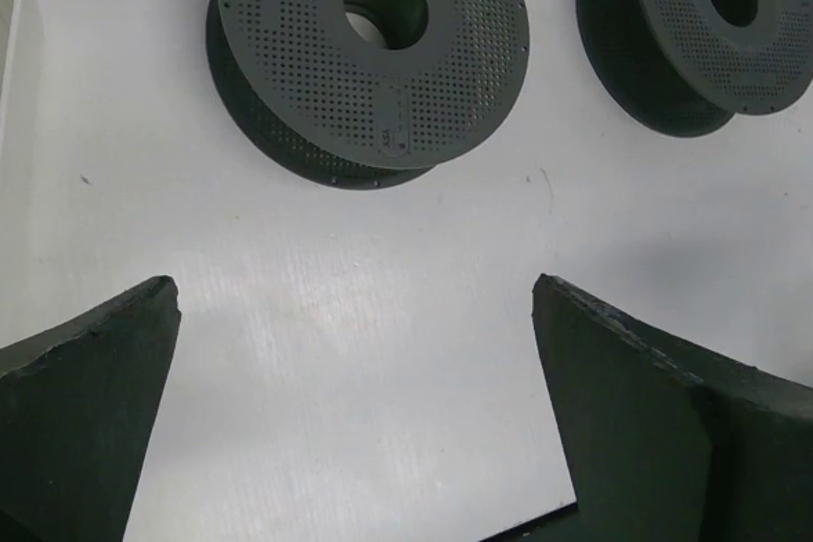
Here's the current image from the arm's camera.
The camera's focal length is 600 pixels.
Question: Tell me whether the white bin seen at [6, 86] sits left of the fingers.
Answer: Yes.

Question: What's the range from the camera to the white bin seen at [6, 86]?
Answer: 10.4 in.

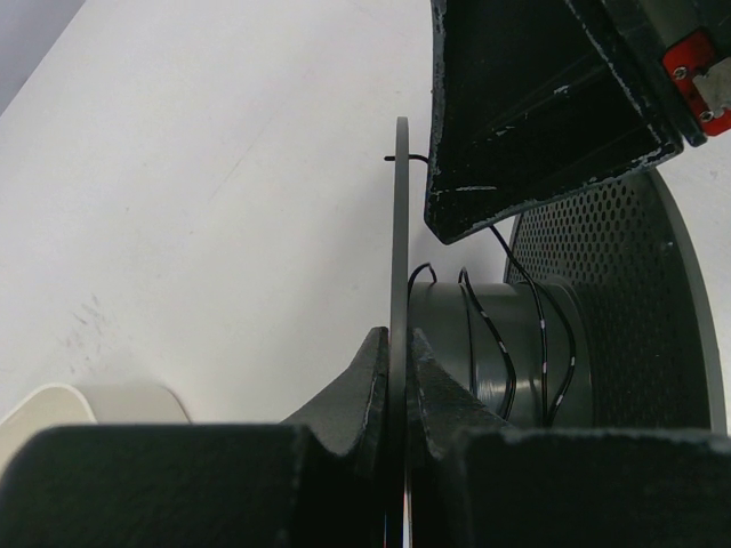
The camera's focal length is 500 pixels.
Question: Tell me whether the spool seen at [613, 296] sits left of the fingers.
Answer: No.

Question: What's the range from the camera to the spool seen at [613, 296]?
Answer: 6.3 in.

